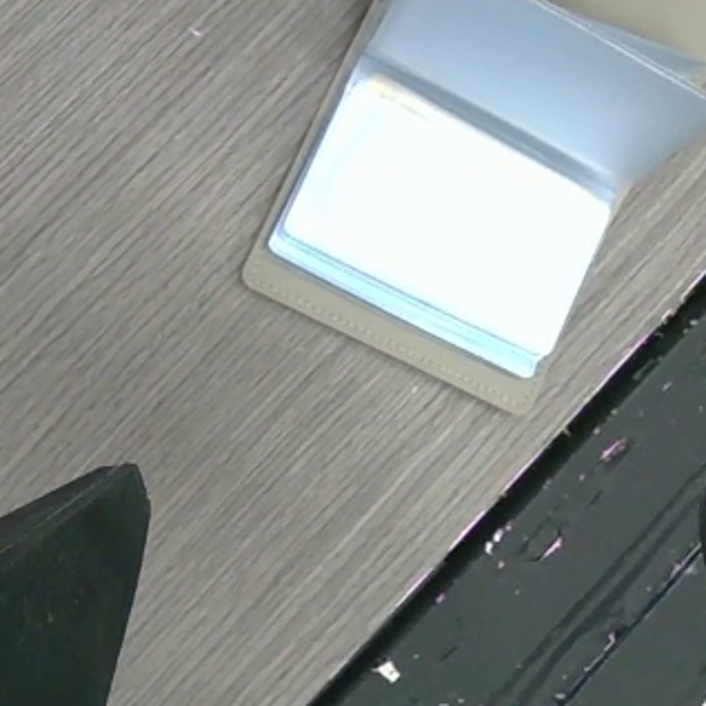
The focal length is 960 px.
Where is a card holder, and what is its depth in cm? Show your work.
Pixel: (518, 96)
Endpoints: (363, 26), (651, 170)
Size in pixels = sqrt((651 - 363)^2 + (170 - 26)^2) = 322 px
True size ≈ 10.1 cm
Depth = focal length * true size / size in pixels = 960 * 10.1 / 322 = 30.1 cm
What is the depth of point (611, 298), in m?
0.33
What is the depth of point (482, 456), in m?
0.32
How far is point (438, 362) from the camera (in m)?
0.31
